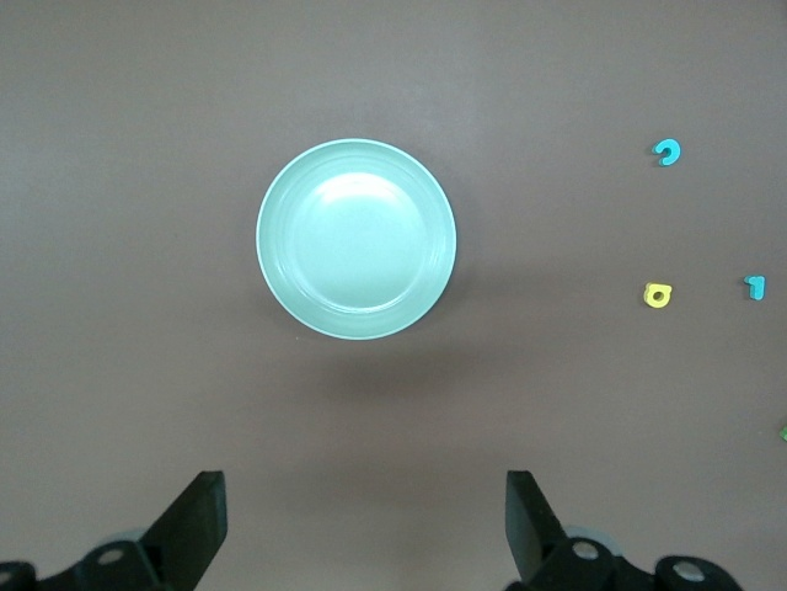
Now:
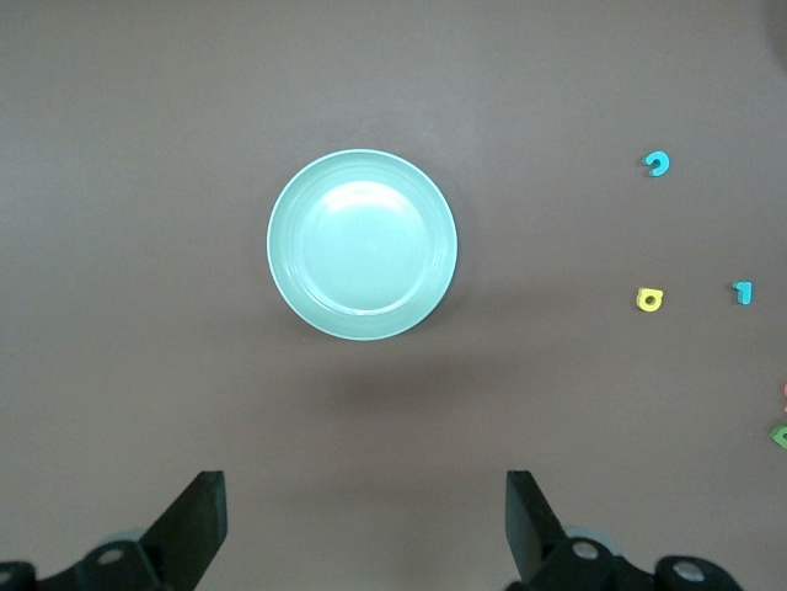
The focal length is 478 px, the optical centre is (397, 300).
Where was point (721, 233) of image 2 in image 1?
[734, 225]
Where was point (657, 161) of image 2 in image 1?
[667, 150]
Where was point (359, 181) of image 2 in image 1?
[353, 172]
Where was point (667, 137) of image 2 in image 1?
[678, 124]
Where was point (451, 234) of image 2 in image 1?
[450, 228]
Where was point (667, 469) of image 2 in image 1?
[672, 468]
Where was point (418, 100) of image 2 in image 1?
[415, 85]
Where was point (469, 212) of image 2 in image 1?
[468, 204]
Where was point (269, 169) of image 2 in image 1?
[258, 160]
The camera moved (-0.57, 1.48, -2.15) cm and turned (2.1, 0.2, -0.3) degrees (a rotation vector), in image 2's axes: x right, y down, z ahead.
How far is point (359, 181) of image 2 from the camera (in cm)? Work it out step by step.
Same point in image 1: (353, 172)
Lens distortion: small
Without the rotation = (353, 172) rotated by (-2.1, -0.2, 0.3) degrees = (352, 190)
Parallax in y = 190 - 181 = 9 px, too small to triangulate
Estimated depth ≈ 50.1 cm
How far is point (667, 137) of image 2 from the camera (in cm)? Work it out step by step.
Same point in image 1: (678, 124)
Lens distortion: small
Without the rotation = (678, 124) rotated by (-2.1, -0.2, 0.3) degrees = (673, 145)
Parallax in y = 145 - 137 = 8 px, too small to triangulate
Estimated depth ≈ 49.6 cm
